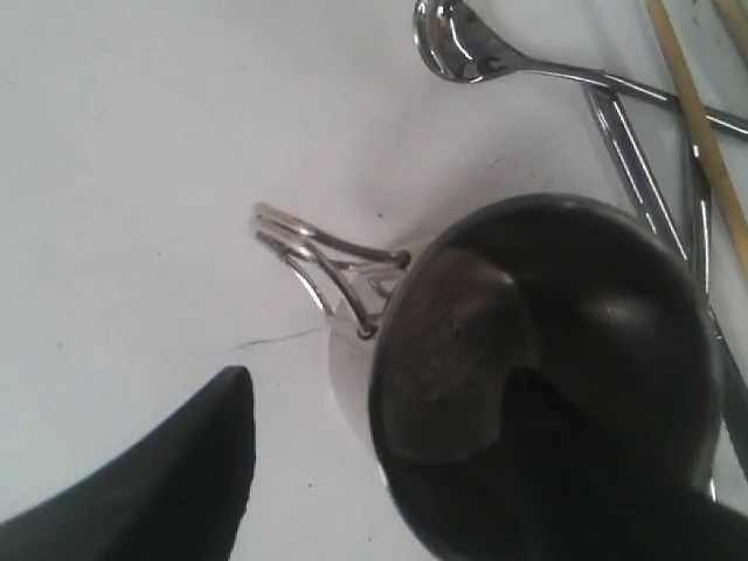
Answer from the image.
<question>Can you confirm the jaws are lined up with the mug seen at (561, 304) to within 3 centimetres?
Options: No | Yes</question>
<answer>No</answer>
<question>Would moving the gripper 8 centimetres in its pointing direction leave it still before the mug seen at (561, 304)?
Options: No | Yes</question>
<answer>No</answer>
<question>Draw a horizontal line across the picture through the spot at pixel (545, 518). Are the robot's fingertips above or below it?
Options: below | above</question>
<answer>above</answer>
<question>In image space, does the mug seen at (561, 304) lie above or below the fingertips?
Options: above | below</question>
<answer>above</answer>
